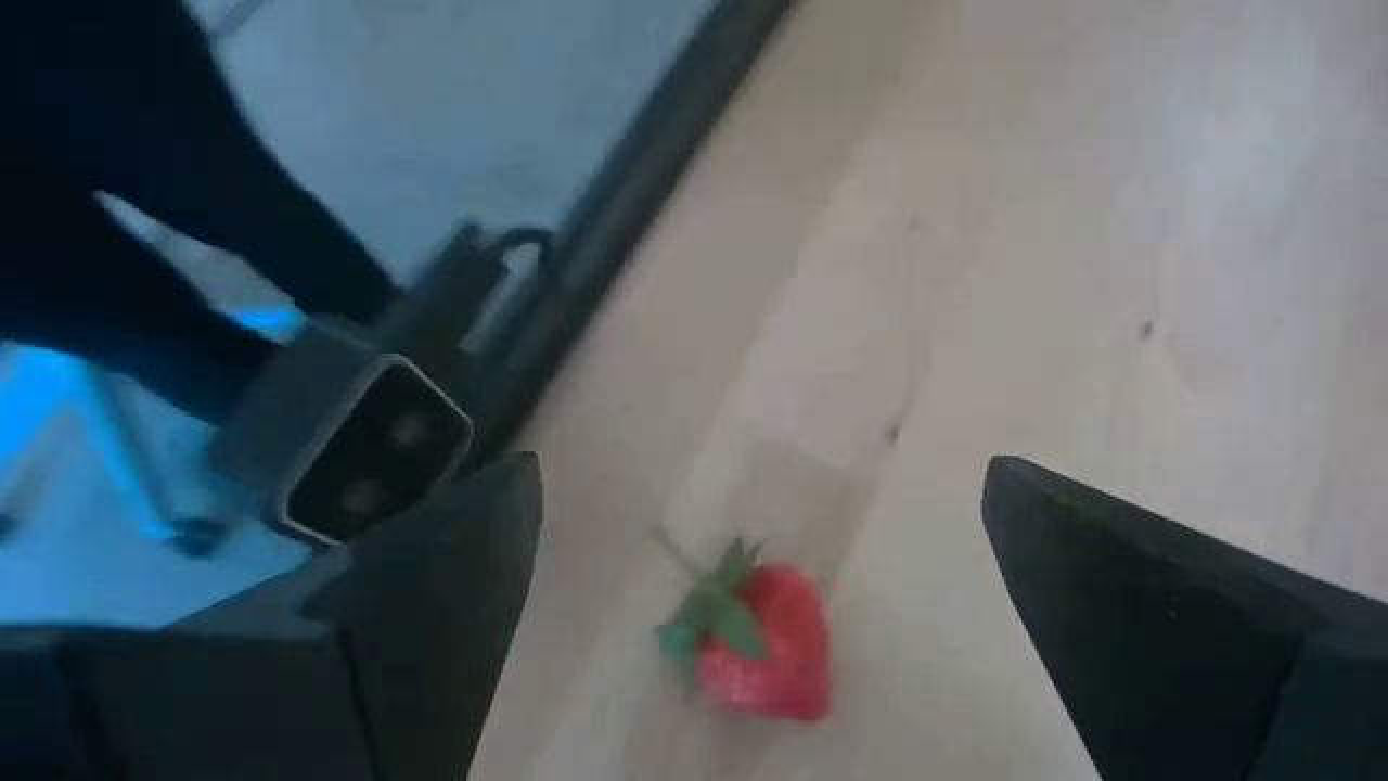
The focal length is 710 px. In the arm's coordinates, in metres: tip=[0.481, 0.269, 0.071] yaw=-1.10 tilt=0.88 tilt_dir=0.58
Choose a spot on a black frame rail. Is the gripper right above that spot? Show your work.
Black frame rail: pixel (630, 207)
Spot straight below the gripper: (775, 603)
Gap right in the image: about -0.041 m
Gap up in the image: about 0.131 m
Image right, in the arm's axes = (cos(yaw), sin(yaw)) = (cos(-1.10), sin(-1.10)) = (0.454, -0.891)
Image up, in the arm's axes = (-sin(yaw), cos(yaw)) = (0.891, 0.454)
Move = gap right * image right + gap up * image up = -0.041 * (0.454, -0.891) + 0.131 * (0.891, 0.454) = (0.098, 0.096) m
Target = tip + move = (0.481, 0.269) + (0.098, 0.096) = (0.579, 0.365) m
Length of the move = sqrt(0.098^2 + 0.096^2) = 0.137 m
Lined up (within 0.02 m)? 0.137 >= 0.02, so no
